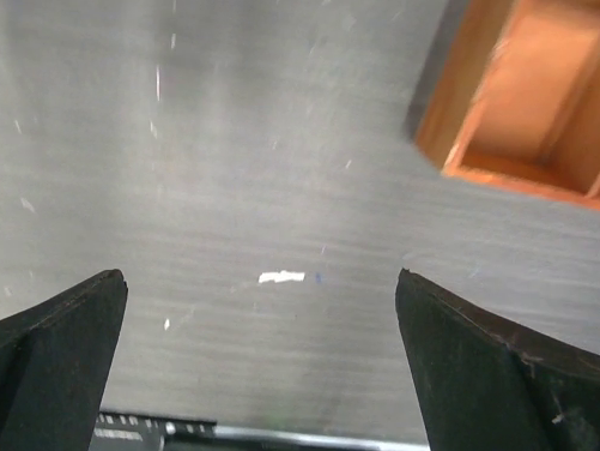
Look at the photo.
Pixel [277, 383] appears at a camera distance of 37.4 centimetres.
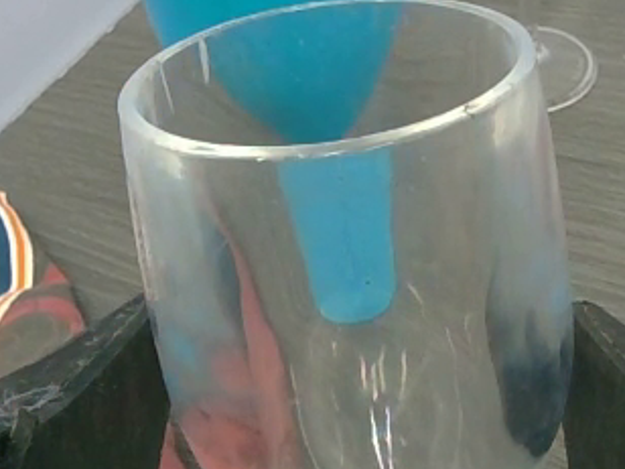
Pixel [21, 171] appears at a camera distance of 41.1 centimetres.
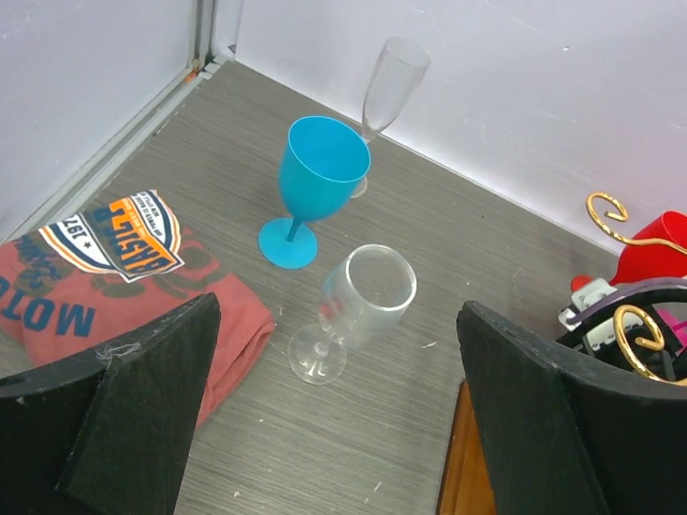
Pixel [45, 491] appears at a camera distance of 6.7 centimetres.
